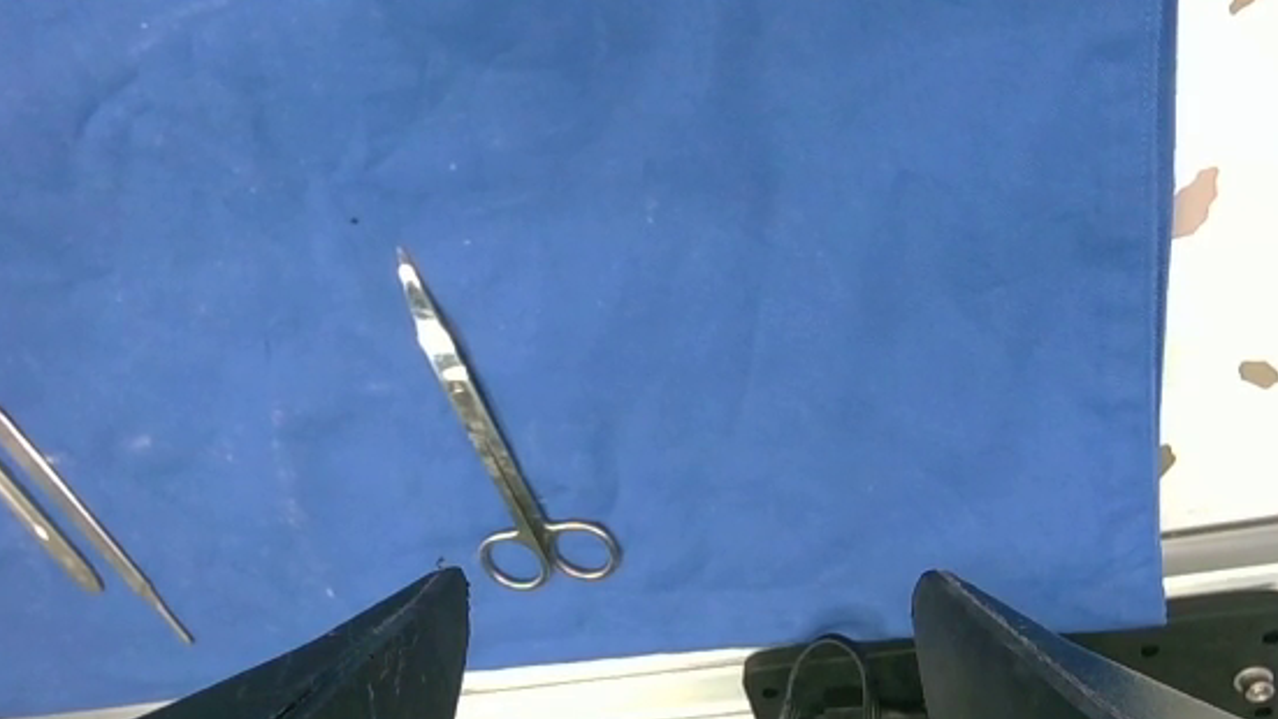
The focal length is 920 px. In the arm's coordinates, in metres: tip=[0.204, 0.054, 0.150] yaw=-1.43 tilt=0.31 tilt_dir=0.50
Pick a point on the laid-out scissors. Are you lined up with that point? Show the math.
Laid-out scissors: at (532, 534)
Spot straight below the gripper: (747, 277)
Offset right in the image ~ -0.074 m
Offset up in the image ~ -0.102 m
Image right, in the arm's axes = (cos(yaw), sin(yaw)) = (cos(-1.43), sin(-1.43)) = (0.140, -0.990)
Image up, in the arm's axes = (-sin(yaw), cos(yaw)) = (0.990, 0.140)
Move = offset right * image right + offset up * image up = -0.074 * (0.140, -0.990) + (-0.102) * (0.990, 0.140) = (-0.111, 0.059) m
Target = tip + move = (0.204, 0.054) + (-0.111, 0.059) = (0.093, 0.113) m
Distance to move = sqrt((-0.111)**2 + 0.059**2) = 0.126 m
Lined up (within 0.02 m)? 0.126 >= 0.02, so no
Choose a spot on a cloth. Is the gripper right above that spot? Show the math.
Cloth: at (780, 205)
Spot straight below the gripper: (747, 277)
Offset right in the image ~ 0.008 m
Offset up in the image ~ 0.021 m
Image right, in the arm's axes = (cos(yaw), sin(yaw)) = (cos(-1.43), sin(-1.43)) = (0.140, -0.990)
Image up, in the arm's axes = (-sin(yaw), cos(yaw)) = (0.990, 0.140)
Move = offset right * image right + offset up * image up = 0.008 * (0.140, -0.990) + 0.021 * (0.990, 0.140) = (0.022, -0.005) m
Target = tip + move = (0.204, 0.054) + (0.022, -0.005) = (0.226, 0.049) m
Distance to move = sqrt(0.022**2 + (-0.005)**2) = 0.023 m
Lined up (within 0.02 m)? 0.023 >= 0.02, so no
